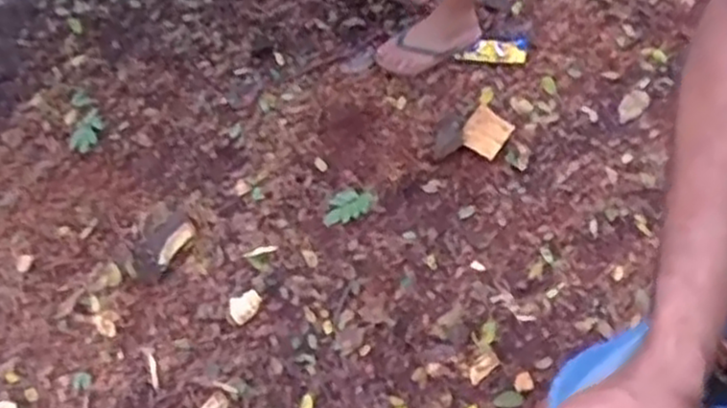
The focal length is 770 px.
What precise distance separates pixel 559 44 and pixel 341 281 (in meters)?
0.71

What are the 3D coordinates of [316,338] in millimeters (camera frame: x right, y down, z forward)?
(-88, 250, 1422)

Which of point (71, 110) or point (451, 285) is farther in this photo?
point (71, 110)

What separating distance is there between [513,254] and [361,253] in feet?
0.97

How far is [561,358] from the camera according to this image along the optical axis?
138.9 centimetres

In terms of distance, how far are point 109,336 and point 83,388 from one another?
0.10 metres

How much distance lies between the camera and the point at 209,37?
5.700ft

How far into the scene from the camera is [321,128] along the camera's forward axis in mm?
1624

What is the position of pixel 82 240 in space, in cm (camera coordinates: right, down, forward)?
(-55.7, 7.3, 152.1)

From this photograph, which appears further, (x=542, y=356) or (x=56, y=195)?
(x=56, y=195)

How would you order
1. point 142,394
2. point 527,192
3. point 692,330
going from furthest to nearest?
point 527,192
point 142,394
point 692,330

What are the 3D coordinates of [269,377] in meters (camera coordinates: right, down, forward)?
(-0.171, 0.316, 1.390)

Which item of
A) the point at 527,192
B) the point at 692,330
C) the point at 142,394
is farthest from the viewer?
the point at 527,192

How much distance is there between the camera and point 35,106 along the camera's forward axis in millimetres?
1663

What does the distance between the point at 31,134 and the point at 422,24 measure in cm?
86.4

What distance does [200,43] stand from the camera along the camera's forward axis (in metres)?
1.73

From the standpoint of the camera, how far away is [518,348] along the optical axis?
139.2cm

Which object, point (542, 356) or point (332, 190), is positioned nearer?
point (542, 356)

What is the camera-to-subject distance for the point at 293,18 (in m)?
1.77

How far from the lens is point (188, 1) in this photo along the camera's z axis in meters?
1.78

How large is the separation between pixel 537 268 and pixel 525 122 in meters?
0.32

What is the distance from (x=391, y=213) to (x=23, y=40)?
952 millimetres

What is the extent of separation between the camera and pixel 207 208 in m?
1.55
